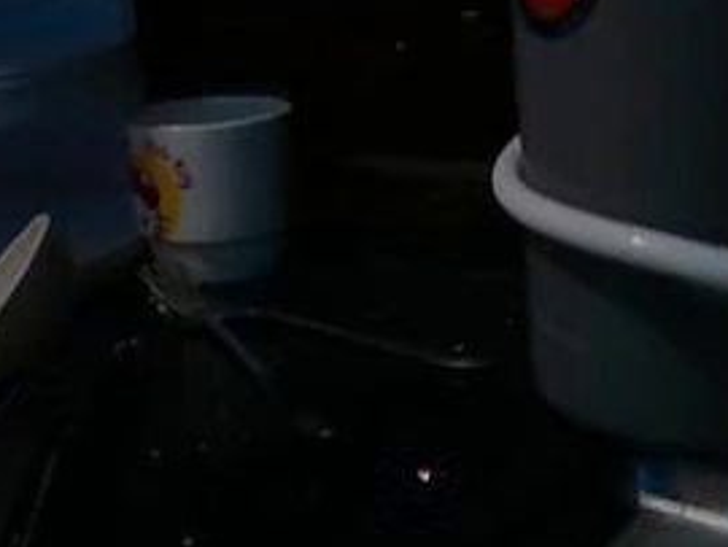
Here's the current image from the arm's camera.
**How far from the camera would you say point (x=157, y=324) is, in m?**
0.495

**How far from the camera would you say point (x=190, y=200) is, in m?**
0.519

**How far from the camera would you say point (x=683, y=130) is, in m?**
0.321

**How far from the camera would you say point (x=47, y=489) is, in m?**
0.081

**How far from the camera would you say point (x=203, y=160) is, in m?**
0.513

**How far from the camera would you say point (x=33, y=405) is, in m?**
0.090

